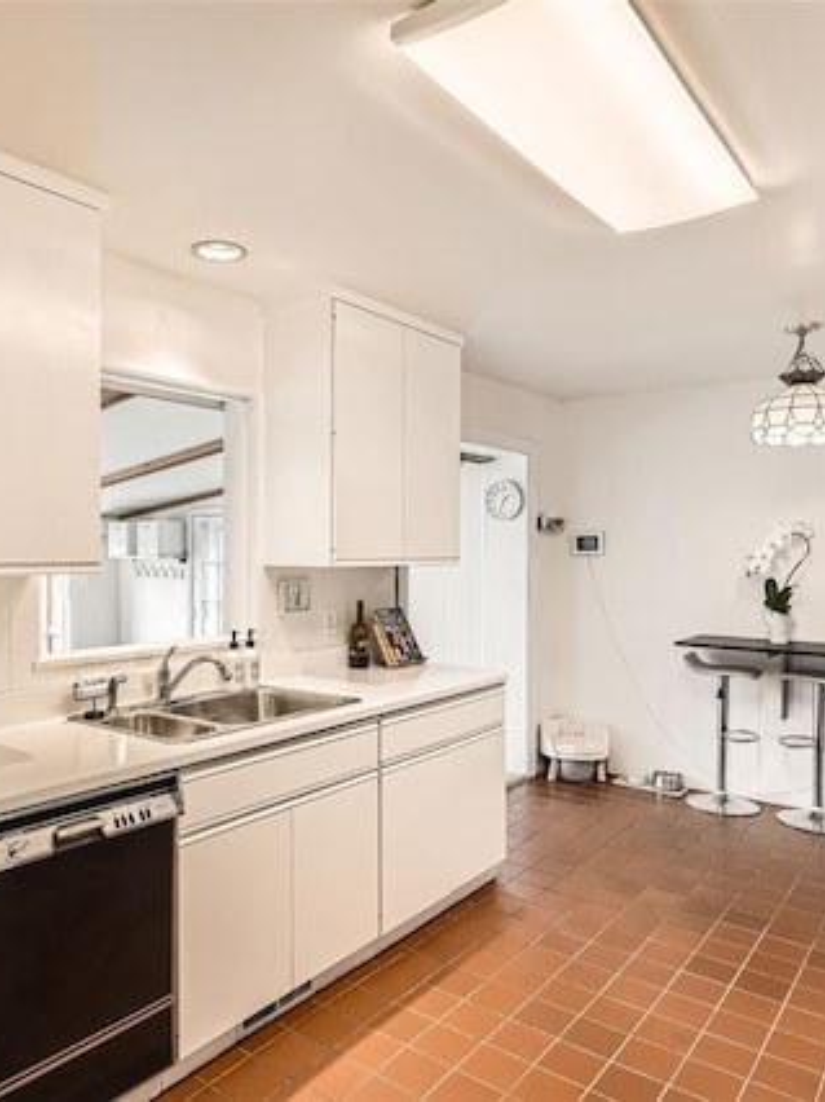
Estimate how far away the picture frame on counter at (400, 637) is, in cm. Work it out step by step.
Opposite edges: (388, 606), (403, 667)
Actual size ≈ 28.6 cm
Size in pixels = √((403 - 388)² + (667 - 606)²) = 63 px
Focal length ≈ 820 px
Distance from the camera = focal length · actual size / size in pixels = 820 · 28.6 / 63 = 372.3 cm
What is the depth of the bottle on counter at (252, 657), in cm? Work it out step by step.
Opposite edges: (251, 627), (251, 686)
Actual size ≈ 22.9 cm
Size in pixels = 686 - 627 = 59 px
Distance from the camera = focal length · actual size / size in pixels = 820 · 22.9 / 59 = 318.3 cm
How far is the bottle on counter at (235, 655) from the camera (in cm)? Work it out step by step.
Opposite edges: (232, 629), (237, 682)
Actual size ≈ 19.9 cm
Size in pixels = √((237 - 232)² + (682 - 629)²) = 53 px
Distance from the camera = focal length · actual size / size in pixels = 820 · 19.9 / 53 = 307.9 cm
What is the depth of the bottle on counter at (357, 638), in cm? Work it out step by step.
Opposite edges: (359, 599), (358, 669)
Actual size ≈ 31.3 cm
Size in pixels = √((359 - 358)² + (669 - 599)²) = 70 px
Distance from the camera = focal length · actual size / size in pixels = 820 · 31.3 / 70 = 366.7 cm
